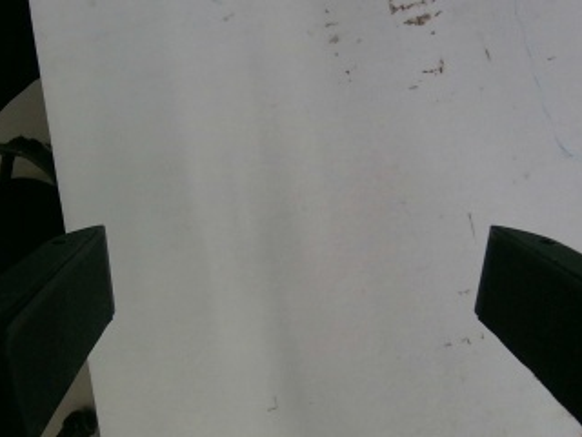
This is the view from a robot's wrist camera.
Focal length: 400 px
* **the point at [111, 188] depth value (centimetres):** 23.0
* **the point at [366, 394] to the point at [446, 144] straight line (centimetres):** 15.5
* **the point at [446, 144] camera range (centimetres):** 24.7
